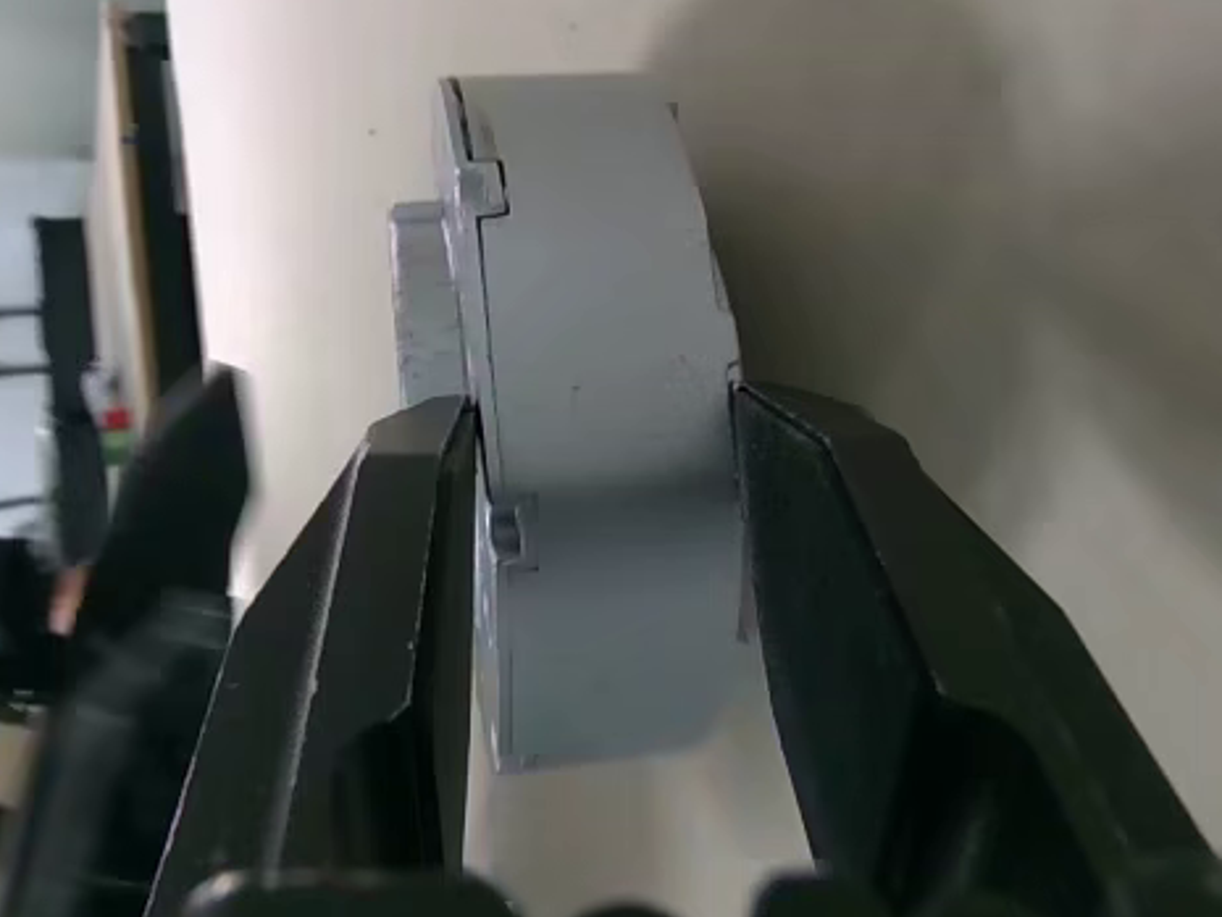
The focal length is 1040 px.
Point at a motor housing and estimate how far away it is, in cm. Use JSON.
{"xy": [589, 369], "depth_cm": 9.5}
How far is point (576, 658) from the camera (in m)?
0.103
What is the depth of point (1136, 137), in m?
0.085
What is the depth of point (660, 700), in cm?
10.8
